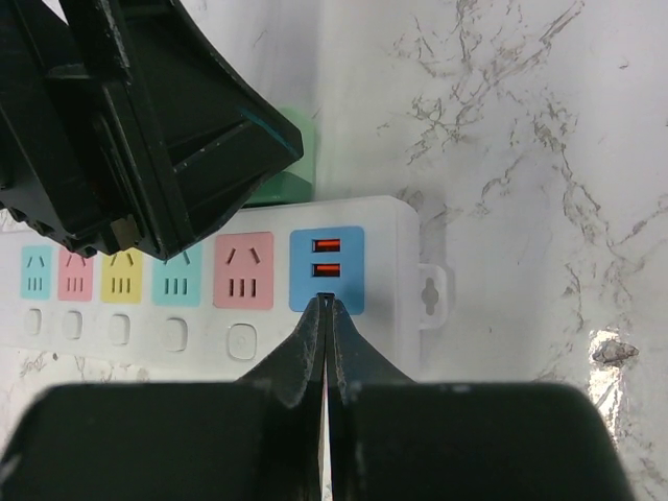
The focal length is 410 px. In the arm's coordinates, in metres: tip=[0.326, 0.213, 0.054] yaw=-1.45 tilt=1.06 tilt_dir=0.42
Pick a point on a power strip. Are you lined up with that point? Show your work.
Power strip: pixel (210, 310)
Going straight down, the gripper lands at: (369, 306)
Gap right in the picture ≈ -0.067 m
Gap up in the picture ≈ -0.002 m
Picture right, in the arm's axes = (cos(yaw), sin(yaw)) = (cos(-1.45), sin(-1.45)) = (0.121, -0.993)
Picture up, in the arm's axes = (-sin(yaw), cos(yaw)) = (0.993, 0.121)
Move = gap right * picture right + gap up * picture up = -0.067 * (0.121, -0.993) + (-0.002) * (0.993, 0.121) = (-0.010, 0.066) m
Goal = tip + move = (0.326, 0.213) + (-0.010, 0.066) = (0.316, 0.279) m
Length of the move = sqrt((-0.010)^2 + 0.066^2) = 0.067 m
Lined up (within 0.02 m)? 0.067 >= 0.02, so no
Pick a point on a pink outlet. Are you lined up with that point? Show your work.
Pink outlet: pixel (244, 256)
Going straight down, the gripper lands at: (369, 306)
Gap right in the picture ≈ -0.047 m
Gap up in the picture ≈ 0.023 m
Picture right, in the arm's axes = (cos(yaw), sin(yaw)) = (cos(-1.45), sin(-1.45)) = (0.121, -0.993)
Picture up, in the arm's axes = (-sin(yaw), cos(yaw)) = (0.993, 0.121)
Move = gap right * picture right + gap up * picture up = -0.047 * (0.121, -0.993) + 0.023 * (0.993, 0.121) = (0.017, 0.049) m
Goal = tip + move = (0.326, 0.213) + (0.017, 0.049) = (0.343, 0.262) m
Length of the move = sqrt(0.017^2 + 0.049^2) = 0.052 m
Lined up (within 0.02 m)? 0.052 >= 0.02, so no
